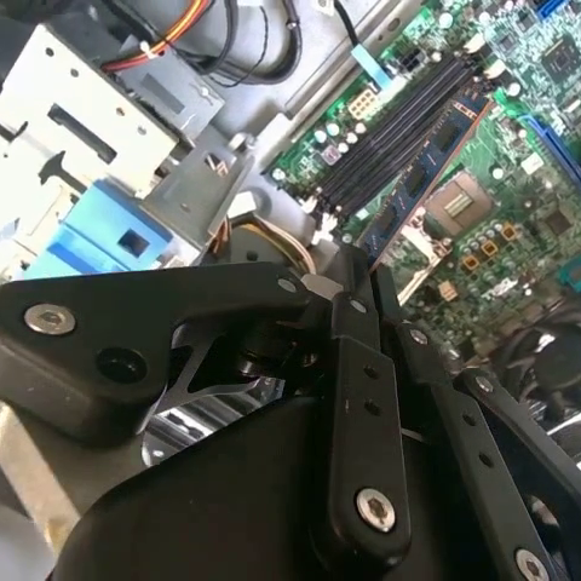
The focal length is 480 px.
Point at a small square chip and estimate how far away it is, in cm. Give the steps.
Pixel: (563, 59)
Opposite edges: (552, 47), (573, 71)
Apparent span = sqrt((573 - 552)^2 + (71 - 47)^2) = 32 px
Real span ≈ 2.1 cm
Distance = focal length * real span / apparent span = 480 * 2.1 / 32 = 31.5 cm
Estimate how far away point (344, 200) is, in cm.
35.6
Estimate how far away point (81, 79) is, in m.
0.184
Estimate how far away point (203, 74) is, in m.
0.301
